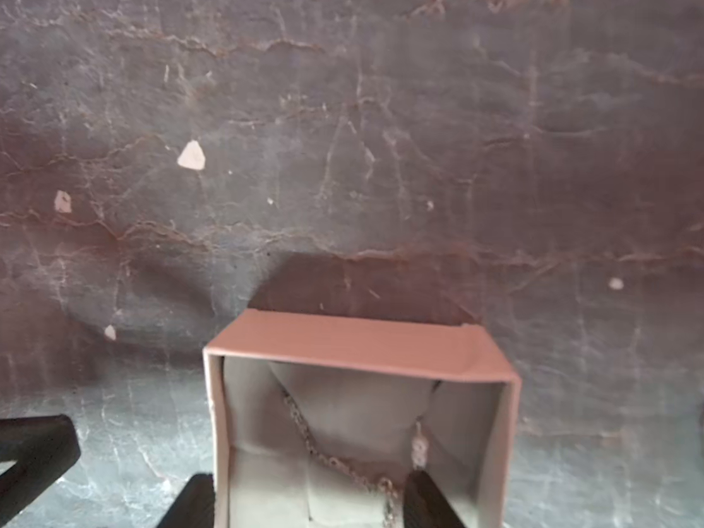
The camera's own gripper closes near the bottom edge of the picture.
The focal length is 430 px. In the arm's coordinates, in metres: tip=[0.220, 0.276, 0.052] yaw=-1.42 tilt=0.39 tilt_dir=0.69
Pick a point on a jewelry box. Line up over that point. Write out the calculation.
Jewelry box: at (359, 338)
Where the gripper would land: (319, 456)
Error right in the picture ≈ 0.008 m
Error up in the picture ≈ 0.028 m
Picture right, in the arm's axes = (cos(yaw), sin(yaw)) = (cos(-1.42), sin(-1.42)) = (0.150, -0.989)
Picture up, in the arm's axes = (-sin(yaw), cos(yaw)) = (0.989, 0.150)
Move = error right × picture right + error up × picture up = 0.008 × (0.150, -0.989) + 0.028 × (0.989, 0.150) = (0.029, -0.004) m
Target = tip + move = (0.220, 0.276) + (0.029, -0.004) = (0.249, 0.272) m
Distance to move = √(0.029² + (-0.004)²) = 0.029 m
Lined up to begin with (within 0.02 m)? 0.029 ≥ 0.02, so no
